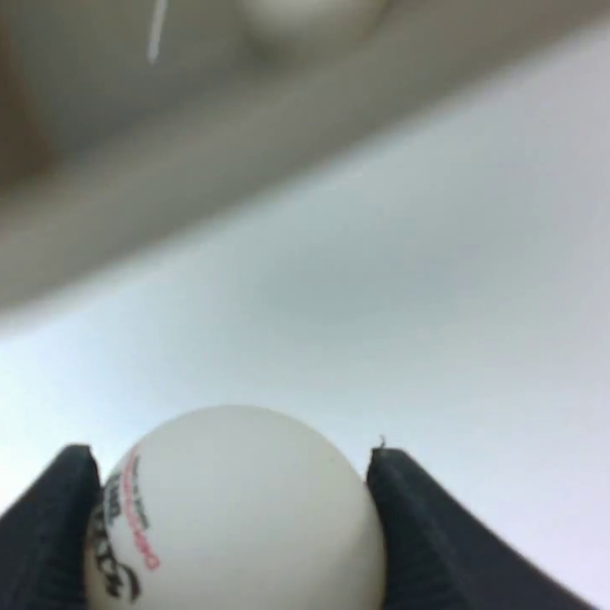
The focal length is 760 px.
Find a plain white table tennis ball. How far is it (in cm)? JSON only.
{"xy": [234, 524], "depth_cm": 9.1}
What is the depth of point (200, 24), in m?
0.211
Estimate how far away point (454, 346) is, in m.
0.209
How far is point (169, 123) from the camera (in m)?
0.213
